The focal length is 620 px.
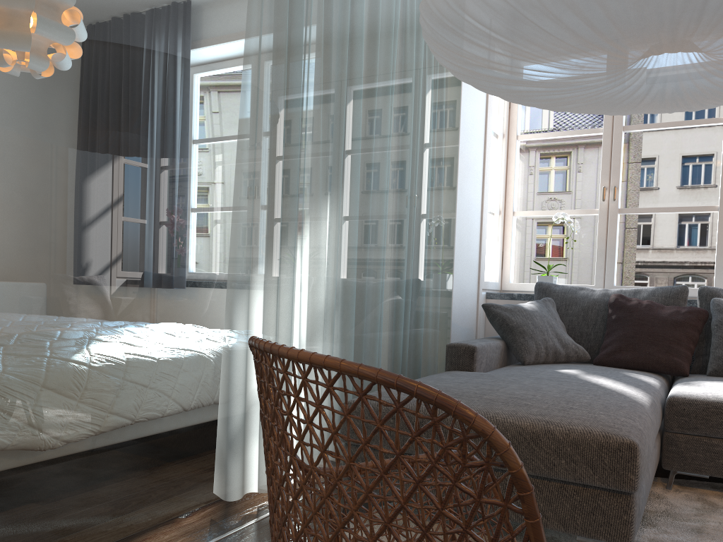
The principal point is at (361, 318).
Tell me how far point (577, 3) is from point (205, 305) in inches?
49.2

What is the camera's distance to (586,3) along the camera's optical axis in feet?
4.79

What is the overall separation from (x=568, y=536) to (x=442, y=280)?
1.71 metres

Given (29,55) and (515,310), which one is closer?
(29,55)

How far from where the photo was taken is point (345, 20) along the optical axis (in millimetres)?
2432

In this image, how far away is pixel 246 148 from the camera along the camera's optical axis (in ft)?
6.43

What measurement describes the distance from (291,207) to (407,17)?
1325 mm

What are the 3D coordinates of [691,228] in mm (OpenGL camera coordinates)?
(28210, 7664, -53362)

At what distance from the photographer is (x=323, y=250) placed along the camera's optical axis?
2.38 metres

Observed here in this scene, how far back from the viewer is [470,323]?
3922 mm

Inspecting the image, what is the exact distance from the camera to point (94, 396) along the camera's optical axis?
1.52 metres

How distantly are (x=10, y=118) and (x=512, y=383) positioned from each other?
191 cm

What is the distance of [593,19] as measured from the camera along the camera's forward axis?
59.3 inches

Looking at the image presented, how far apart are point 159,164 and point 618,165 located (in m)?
3.30

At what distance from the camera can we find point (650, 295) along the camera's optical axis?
11.2ft

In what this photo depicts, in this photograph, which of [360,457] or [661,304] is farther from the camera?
[661,304]

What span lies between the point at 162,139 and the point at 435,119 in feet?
6.33

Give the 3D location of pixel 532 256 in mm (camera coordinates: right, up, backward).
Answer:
(16800, 6028, -61265)

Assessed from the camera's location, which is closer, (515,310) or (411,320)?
(411,320)

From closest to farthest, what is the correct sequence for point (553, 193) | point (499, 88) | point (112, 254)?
point (112, 254) → point (499, 88) → point (553, 193)

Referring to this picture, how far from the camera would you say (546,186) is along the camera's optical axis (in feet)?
198

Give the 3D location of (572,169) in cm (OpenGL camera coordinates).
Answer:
(1986, 1393, -5865)

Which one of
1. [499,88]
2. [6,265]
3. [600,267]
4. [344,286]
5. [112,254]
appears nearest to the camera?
[6,265]
